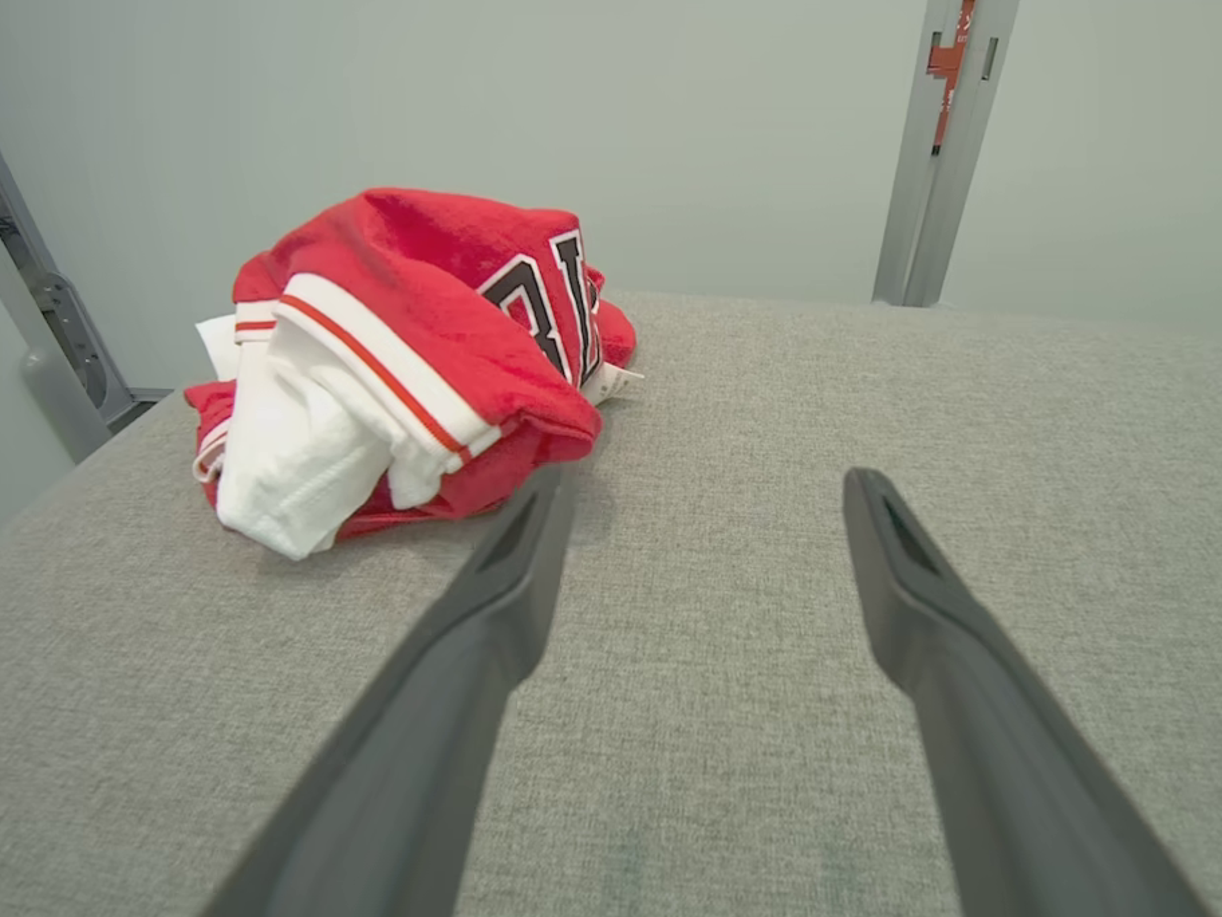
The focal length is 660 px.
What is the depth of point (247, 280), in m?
0.26
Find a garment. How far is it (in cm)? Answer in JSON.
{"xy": [429, 335], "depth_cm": 20.1}
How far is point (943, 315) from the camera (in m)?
0.41
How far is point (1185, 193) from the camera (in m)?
0.64
